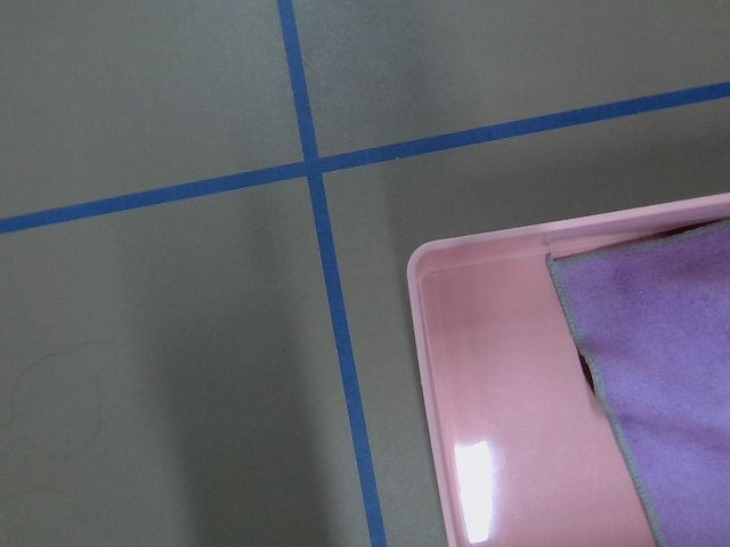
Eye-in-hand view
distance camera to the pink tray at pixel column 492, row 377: 34.1 cm
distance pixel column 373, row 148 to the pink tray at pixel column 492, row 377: 16.9 cm
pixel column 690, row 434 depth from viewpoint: 32.8 cm
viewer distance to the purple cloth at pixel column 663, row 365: 32.3 cm
